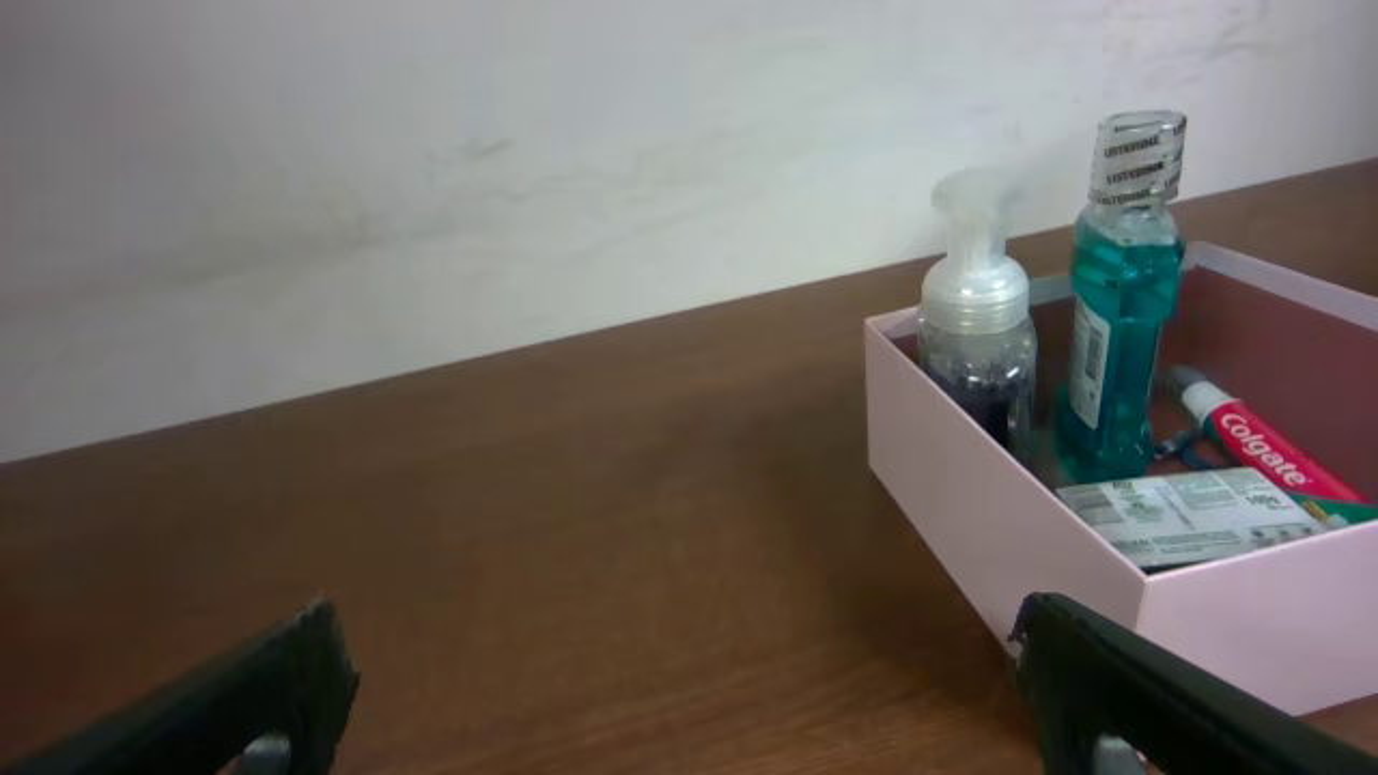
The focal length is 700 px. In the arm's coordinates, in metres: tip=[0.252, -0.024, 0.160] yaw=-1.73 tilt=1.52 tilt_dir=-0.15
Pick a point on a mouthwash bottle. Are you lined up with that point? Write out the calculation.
Mouthwash bottle: at (1127, 261)
Where the gripper would land if lowered straight down: below the picture
Offset right in the picture ~ 0.178 m
Offset up in the picture ~ 0.213 m
Picture right, in the arm's axes = (cos(yaw), sin(yaw)) = (cos(-1.73), sin(-1.73)) = (-0.159, -0.987)
Picture up, in the arm's axes = (-sin(yaw), cos(yaw)) = (0.987, -0.159)
Move = offset right * picture right + offset up * picture up = 0.178 * (-0.159, -0.987) + 0.213 * (0.987, -0.159) = (0.182, -0.210) m
New position = tip + move = (0.252, -0.024) + (0.182, -0.210) = (0.434, -0.234) m
Length of the move = sqrt(0.182**2 + (-0.210)**2) = 0.278 m
Lined up (within 0.02 m)? 0.278 >= 0.02, so no
